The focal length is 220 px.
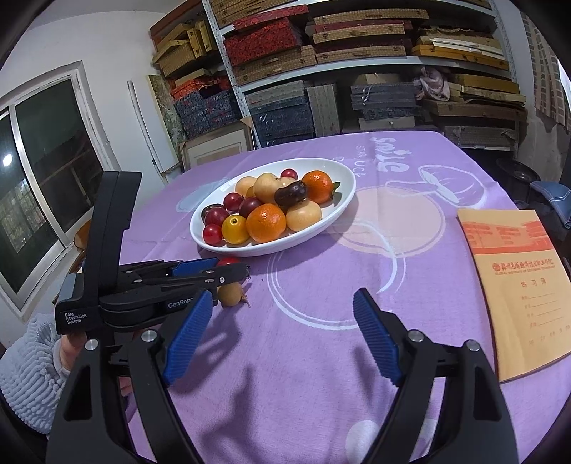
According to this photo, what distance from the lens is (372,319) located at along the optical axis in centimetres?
9.0

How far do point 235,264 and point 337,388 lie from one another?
143 millimetres

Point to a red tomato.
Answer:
(228, 261)

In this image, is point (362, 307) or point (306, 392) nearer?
point (362, 307)

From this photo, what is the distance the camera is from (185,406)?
5.26 inches

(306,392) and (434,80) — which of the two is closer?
(306,392)

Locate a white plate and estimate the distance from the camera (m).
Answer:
(342, 178), 0.321 m

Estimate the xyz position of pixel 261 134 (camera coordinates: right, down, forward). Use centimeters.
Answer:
(-14.0, -69.3, 139.1)

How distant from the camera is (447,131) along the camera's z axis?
88.0cm

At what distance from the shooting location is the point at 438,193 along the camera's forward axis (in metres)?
0.27

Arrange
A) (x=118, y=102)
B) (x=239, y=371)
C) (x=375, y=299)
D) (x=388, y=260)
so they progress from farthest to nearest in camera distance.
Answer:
1. (x=118, y=102)
2. (x=388, y=260)
3. (x=375, y=299)
4. (x=239, y=371)

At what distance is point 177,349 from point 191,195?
1.780 feet

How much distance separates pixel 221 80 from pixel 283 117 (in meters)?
0.84

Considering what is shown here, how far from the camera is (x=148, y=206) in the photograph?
2.020 feet

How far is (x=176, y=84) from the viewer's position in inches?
52.43

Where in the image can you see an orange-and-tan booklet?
(517, 285)

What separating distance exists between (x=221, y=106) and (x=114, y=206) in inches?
62.80

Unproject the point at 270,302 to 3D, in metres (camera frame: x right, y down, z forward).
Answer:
(-0.011, 0.067, 0.211)

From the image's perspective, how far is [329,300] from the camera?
19.4cm

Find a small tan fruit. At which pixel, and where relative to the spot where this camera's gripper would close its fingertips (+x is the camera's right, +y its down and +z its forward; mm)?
[230, 293], offset (-53, 22, 82)

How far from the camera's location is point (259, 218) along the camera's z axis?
248 mm

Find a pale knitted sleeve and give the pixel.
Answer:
[25,371]
